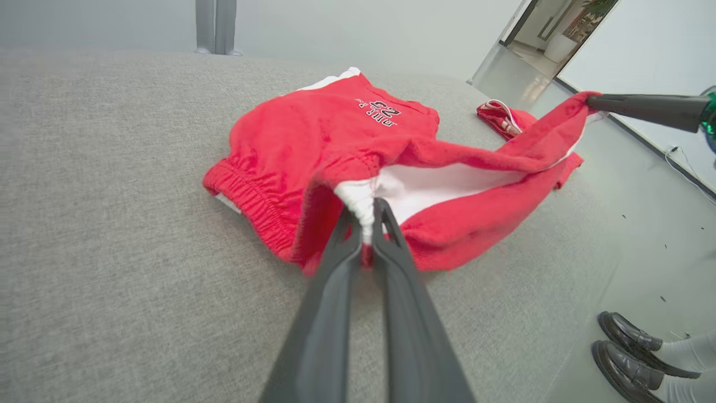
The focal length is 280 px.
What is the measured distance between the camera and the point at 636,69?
9.096 ft

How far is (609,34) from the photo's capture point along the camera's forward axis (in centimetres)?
292.2

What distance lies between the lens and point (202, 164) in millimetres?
199

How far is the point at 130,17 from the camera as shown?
1.538 ft

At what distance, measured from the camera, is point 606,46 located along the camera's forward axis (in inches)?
116.80

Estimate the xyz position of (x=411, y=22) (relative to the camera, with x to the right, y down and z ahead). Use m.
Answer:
(0.159, -0.496, 0.794)

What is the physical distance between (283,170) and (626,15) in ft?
14.26

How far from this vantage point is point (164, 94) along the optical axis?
0.780 feet

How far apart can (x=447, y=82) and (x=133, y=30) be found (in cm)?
61.6

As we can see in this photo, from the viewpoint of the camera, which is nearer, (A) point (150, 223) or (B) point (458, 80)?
(A) point (150, 223)

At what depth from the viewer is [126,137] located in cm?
19.2

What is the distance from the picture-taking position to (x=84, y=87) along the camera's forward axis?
213mm

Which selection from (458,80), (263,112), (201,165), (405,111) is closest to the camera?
(201,165)

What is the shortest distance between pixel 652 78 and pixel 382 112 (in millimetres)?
3936

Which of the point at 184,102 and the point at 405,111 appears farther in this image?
the point at 405,111

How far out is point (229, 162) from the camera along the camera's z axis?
0.18 meters

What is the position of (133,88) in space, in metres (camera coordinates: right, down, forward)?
(-0.195, -0.090, 0.230)

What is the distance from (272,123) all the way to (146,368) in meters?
0.18

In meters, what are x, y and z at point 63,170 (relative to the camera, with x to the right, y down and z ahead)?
(-0.182, -0.013, 0.160)

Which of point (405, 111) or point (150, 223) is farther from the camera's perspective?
point (405, 111)

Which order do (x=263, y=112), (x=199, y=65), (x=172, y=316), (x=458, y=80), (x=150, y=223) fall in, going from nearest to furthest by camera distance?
(x=172, y=316) < (x=150, y=223) < (x=263, y=112) < (x=199, y=65) < (x=458, y=80)

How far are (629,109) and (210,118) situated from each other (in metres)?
0.36

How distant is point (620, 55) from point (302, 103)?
417.6cm
